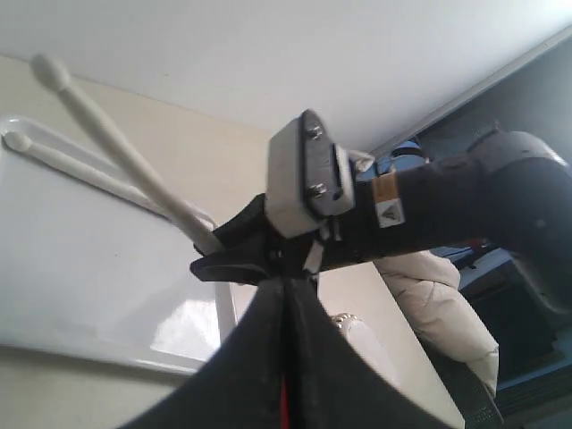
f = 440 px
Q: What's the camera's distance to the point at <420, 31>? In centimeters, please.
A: 89.0cm
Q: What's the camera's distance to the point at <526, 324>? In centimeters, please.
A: 266.8cm
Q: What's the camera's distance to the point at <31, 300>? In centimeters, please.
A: 30.5cm
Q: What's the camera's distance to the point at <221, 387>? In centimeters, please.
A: 6.8cm
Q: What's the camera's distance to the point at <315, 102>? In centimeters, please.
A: 93.4cm
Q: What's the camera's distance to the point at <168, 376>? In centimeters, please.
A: 36.8cm
